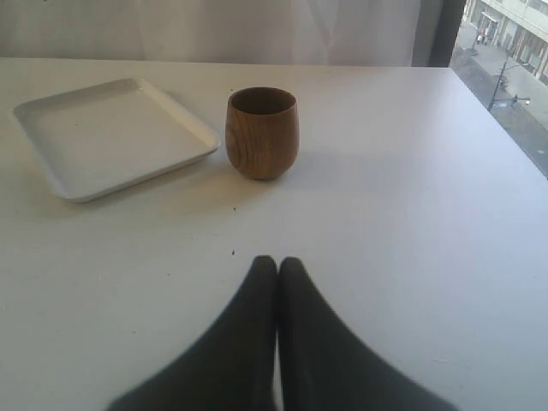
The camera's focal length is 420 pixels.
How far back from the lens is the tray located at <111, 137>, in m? 0.52
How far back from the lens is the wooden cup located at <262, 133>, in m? 0.42
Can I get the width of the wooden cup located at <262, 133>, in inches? 3
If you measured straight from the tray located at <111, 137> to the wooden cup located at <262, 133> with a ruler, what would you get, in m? 0.22
